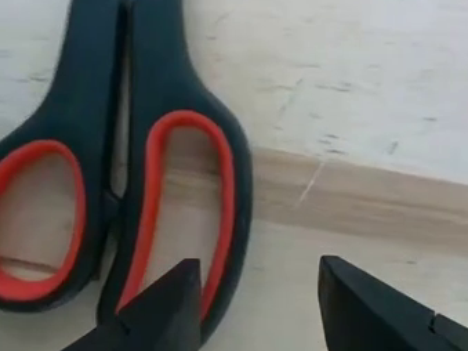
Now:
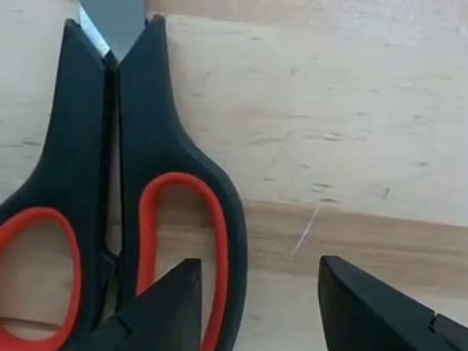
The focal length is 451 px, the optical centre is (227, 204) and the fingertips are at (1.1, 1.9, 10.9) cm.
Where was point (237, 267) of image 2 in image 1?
[241, 219]
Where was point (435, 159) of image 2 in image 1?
[444, 116]
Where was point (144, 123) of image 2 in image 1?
[155, 65]
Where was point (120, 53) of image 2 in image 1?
out of view
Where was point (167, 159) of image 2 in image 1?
[177, 102]
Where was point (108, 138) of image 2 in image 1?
[118, 78]
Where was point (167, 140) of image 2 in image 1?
[178, 83]
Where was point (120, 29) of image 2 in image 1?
out of view
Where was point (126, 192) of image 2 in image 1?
[134, 134]
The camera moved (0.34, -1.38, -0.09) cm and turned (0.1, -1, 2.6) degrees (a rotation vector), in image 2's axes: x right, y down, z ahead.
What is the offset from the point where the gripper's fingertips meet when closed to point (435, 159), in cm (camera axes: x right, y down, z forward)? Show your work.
Match in image 1: (444, 116)
Lens distortion: small
Corrected for the turn = (444, 116) rotated by (-0.1, 1, -2.6) degrees = (449, 106)
Disparity in y = 106 − 159 = -53 px
Pixels from centre = 106 − 204 = -98 px
Depth = (focal length × move down − pixels from centre × move ahead) ÷ disparity = (451 × (-1.38) − (-98) × (-0.09)) ÷ (-53) = (-622.38 − 8.82) ÷ (-53) = -631.2 ÷ (-53) = 11.9 cm
Right of the camera = (x − centre x) × depth ÷ focal length = (435 − 227) × 11.9 ÷ 451 = 5.5 cm
Down from the camera = (y − centre y) × depth ÷ focal length = (159 − 204) × 11.9 ÷ 451 = -1.2 cm
Offset = (right, down, depth) − fingertips = (5.5, -1.2, 11.9) − (1.1, 1.9, 10.9) = (4.4, -3.1, 1.0) cm
Is that point where the fingertips would close? no
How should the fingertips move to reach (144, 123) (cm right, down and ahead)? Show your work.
Match in image 1: (155, 65)
Lens distortion: small
Corrected for the turn = (155, 65) rotated by (-0.1, 1, -2.6) degrees = (157, 69)
Disparity in y = 69 − 123 = -54 px
Pixels from centre = 69 − 204 = -135 px
Depth = (focal length × move down − pixels from centre × move ahead) ÷ disparity = (451 × (-1.38) − (-135) × (-0.09)) ÷ (-54) = (-622.38 − 12.15) ÷ (-54) = -634.53 ÷ (-54) = 11.8 cm
Right of the camera = (x − centre x) × depth ÷ focal length = (144 − 227) × 11.8 ÷ 451 = -2.2 cm
Down from the camera = (y − centre y) × depth ÷ focal length = (123 − 204) × 11.8 ÷ 451 = -2.1 cm
Offset = (right, down, depth) − fingertips = (-2.2, -2.1, 11.8) − (1.1, 1.9, 10.9) = (-3.3, -4.0, 0.9) cm
Is that point where the fingertips would close? no
